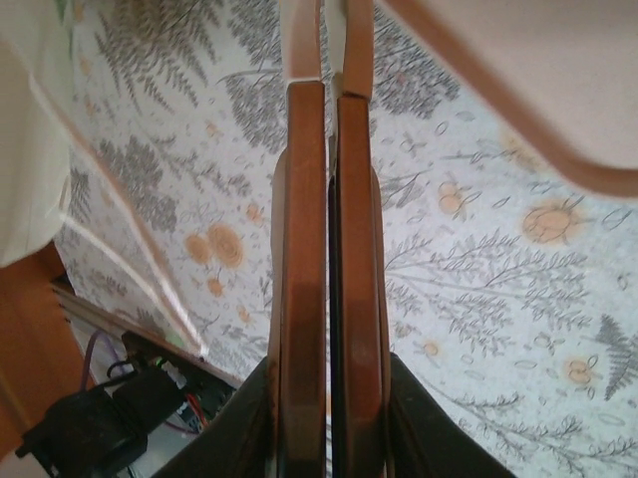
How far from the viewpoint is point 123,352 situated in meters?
0.551

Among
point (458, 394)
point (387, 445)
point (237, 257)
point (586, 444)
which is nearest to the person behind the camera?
point (387, 445)

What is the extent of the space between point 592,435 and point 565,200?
132 millimetres

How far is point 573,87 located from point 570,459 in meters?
0.200

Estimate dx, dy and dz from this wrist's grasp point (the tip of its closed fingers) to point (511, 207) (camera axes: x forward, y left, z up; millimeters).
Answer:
(84, -87, 48)

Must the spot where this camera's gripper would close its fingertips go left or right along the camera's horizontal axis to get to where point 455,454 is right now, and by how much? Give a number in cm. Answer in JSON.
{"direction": "right", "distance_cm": 1.8}

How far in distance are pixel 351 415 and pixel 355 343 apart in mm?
13

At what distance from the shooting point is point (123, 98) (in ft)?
1.044

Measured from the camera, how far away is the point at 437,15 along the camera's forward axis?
0.162m

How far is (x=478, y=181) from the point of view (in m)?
0.184

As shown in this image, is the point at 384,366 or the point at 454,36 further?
the point at 454,36

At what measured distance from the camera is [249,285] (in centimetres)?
32.4

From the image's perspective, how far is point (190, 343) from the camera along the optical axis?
0.433 m

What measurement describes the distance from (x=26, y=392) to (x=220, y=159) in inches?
24.38

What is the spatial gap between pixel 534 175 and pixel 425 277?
3.16 inches

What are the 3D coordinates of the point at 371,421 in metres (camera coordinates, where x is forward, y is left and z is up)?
(0.073, -0.010, -0.034)

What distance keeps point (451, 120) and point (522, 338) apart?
4.68 inches

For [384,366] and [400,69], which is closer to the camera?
[384,366]

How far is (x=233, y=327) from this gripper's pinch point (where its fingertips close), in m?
0.286

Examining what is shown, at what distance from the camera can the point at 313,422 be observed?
71 mm

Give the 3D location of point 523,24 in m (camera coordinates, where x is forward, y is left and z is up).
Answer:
(0.147, -0.078, 0.084)

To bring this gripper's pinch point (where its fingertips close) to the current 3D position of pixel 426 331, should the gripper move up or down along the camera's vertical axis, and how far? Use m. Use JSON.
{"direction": "down", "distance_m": 0.022}

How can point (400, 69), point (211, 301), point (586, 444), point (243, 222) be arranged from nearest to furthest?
point (400, 69), point (586, 444), point (243, 222), point (211, 301)

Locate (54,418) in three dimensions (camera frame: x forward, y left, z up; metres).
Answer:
(0.367, 0.254, -0.168)

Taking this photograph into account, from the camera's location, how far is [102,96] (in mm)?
334

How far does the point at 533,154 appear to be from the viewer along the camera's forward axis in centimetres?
16.3

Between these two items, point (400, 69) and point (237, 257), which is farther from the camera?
point (237, 257)
